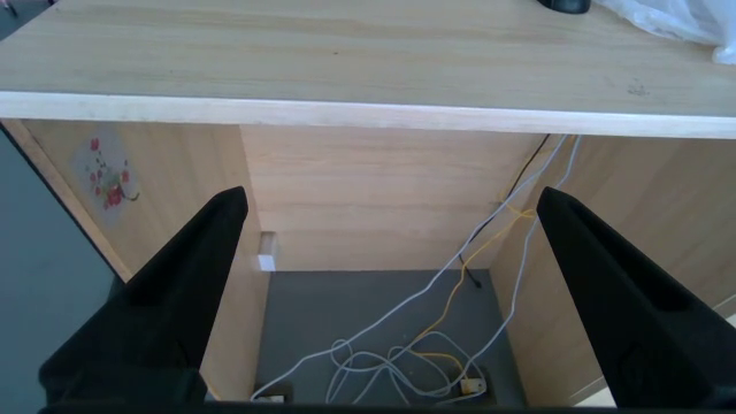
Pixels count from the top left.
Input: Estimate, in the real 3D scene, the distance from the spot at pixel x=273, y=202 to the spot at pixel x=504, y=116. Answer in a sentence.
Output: The direct distance between the spot at pixel x=273, y=202 and the spot at pixel x=504, y=116 works out to 33.0 inches.
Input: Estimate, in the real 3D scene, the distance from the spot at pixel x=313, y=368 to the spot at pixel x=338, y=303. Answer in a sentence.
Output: The direct distance between the spot at pixel x=313, y=368 and the spot at pixel x=338, y=303 works out to 8.2 inches.
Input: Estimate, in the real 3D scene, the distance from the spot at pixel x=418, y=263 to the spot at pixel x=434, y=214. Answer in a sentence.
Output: The direct distance between the spot at pixel x=418, y=263 and the spot at pixel x=434, y=214 works out to 9.6 inches.
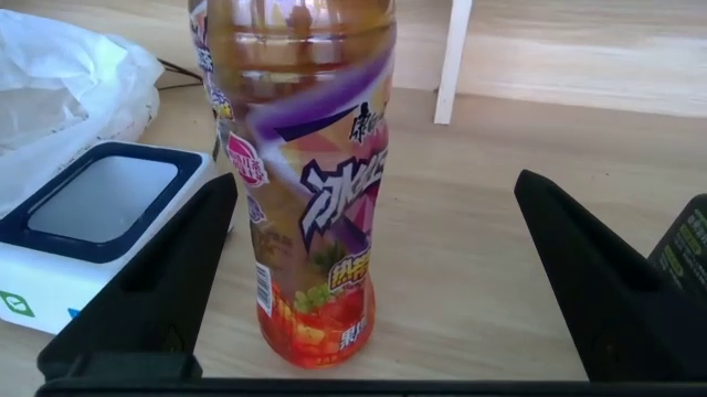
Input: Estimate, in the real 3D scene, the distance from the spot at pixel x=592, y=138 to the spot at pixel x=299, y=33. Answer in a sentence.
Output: The direct distance between the spot at pixel x=592, y=138 and the spot at pixel x=299, y=33 works out to 16.9 inches.
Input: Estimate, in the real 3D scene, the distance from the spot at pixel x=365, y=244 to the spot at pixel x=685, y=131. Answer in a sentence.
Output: The direct distance between the spot at pixel x=365, y=244 and the spot at pixel x=685, y=131 works out to 18.8 inches.
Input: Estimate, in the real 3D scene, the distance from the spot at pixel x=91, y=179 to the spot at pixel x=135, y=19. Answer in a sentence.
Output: The direct distance between the spot at pixel x=91, y=179 and the spot at pixel x=135, y=19 works out to 18.9 inches.
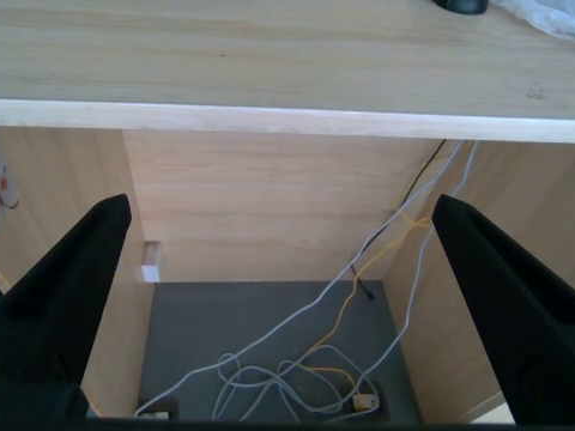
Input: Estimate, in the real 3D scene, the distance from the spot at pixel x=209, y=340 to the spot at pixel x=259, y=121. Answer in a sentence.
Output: The direct distance between the spot at pixel x=209, y=340 and the spot at pixel x=259, y=121 works out to 39.7 inches.
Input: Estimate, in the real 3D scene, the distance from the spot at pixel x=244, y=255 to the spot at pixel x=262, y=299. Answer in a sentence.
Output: The direct distance between the spot at pixel x=244, y=255 and the spot at pixel x=262, y=299 works out to 6.6 inches.
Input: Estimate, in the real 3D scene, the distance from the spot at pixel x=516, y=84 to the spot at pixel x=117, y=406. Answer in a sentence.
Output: The direct distance between the spot at pixel x=516, y=84 and the spot at pixel x=117, y=406 works out to 34.5 inches.
